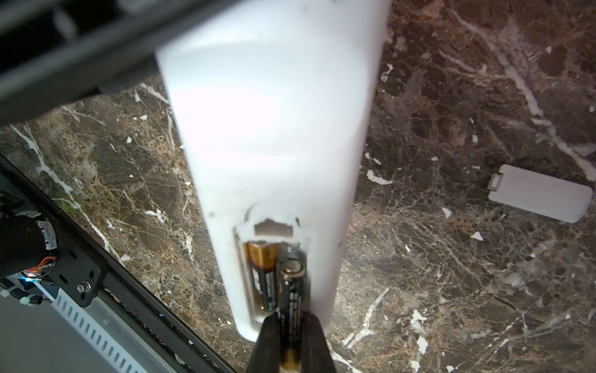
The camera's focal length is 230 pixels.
Question: Judging from the image, how far is the remote control at (271, 128) from the loose white battery cover at (539, 198)?
Answer: 8.3 inches

Question: Please report the distance between the lens and the spot at pixel (290, 287).
Answer: 2.9 inches

Question: Please determine whether the loose white battery cover at (539, 198) is closer to the camera than the remote control at (271, 128).
Answer: no

Question: How much distance separates the camera from the spot at pixel (470, 372)?
Answer: 7.6 inches

Question: For this image, is the spot at pixel (144, 136) less than 4.5 inches away from the camera?
Answer: no

Question: Does the spot at pixel (492, 314) fall at a range of less than 20 inches from the camera?
Answer: yes

Question: How far away from the viewer does the spot at pixel (174, 352) sit?
Answer: 10.2 inches

